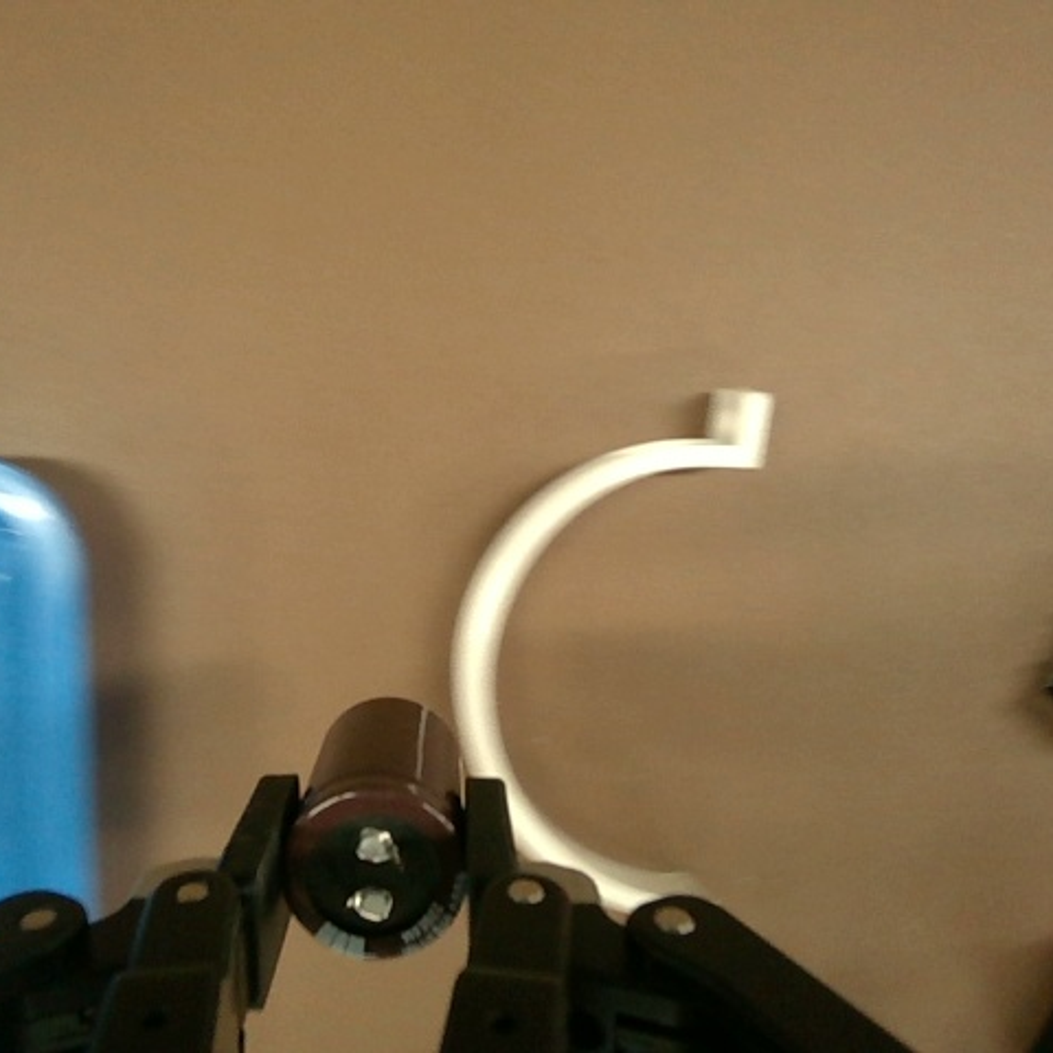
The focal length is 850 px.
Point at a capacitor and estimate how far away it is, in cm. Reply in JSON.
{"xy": [374, 854], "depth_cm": 13.7}
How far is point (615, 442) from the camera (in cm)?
29.4
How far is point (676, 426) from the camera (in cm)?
29.5
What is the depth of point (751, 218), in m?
0.292
